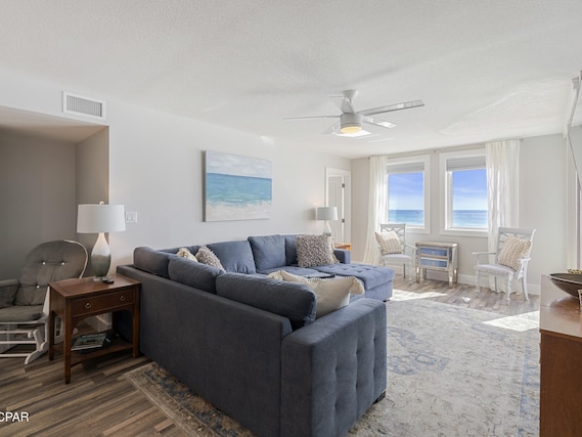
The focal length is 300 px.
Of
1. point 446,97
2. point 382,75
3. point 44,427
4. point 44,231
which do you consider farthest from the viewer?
point 44,231

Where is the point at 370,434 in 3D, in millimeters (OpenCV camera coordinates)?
(465, 1263, 1779)

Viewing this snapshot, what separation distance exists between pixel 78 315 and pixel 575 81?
4584 mm

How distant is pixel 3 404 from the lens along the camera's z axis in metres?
2.00

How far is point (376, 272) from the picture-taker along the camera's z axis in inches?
162

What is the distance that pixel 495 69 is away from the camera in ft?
8.18

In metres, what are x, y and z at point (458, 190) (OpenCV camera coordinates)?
(3.08, -0.51, 5.64)

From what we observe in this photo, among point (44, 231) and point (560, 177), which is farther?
point (560, 177)

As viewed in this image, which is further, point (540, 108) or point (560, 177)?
point (560, 177)

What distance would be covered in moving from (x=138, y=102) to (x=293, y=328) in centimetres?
290

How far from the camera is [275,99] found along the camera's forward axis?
3.14m

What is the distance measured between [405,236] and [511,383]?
387 centimetres

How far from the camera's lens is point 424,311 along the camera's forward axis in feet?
12.9

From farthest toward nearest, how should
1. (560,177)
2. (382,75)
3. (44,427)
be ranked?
(560,177), (382,75), (44,427)

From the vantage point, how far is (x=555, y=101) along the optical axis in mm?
3261

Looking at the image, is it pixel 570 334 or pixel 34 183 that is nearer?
pixel 570 334

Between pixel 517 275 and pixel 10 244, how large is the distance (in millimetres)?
6623

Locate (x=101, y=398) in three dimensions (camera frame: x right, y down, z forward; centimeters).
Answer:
(-134, 127, 209)

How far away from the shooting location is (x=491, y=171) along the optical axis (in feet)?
16.8

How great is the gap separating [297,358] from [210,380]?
2.71ft

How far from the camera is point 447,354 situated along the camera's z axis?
9.21 ft

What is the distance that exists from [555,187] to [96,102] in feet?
20.5

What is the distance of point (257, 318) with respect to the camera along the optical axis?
1.66 metres
